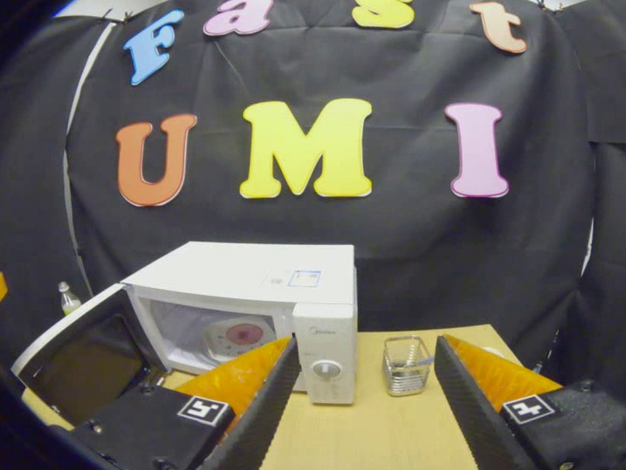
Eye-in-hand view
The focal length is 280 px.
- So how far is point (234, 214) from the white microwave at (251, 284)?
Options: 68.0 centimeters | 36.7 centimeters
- 36.7 centimeters
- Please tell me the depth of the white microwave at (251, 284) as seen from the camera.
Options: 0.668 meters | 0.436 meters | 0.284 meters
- 0.436 meters
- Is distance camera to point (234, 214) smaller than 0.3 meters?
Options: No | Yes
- No
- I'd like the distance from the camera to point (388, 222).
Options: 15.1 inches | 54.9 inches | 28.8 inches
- 28.8 inches
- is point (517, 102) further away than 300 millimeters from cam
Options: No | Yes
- Yes
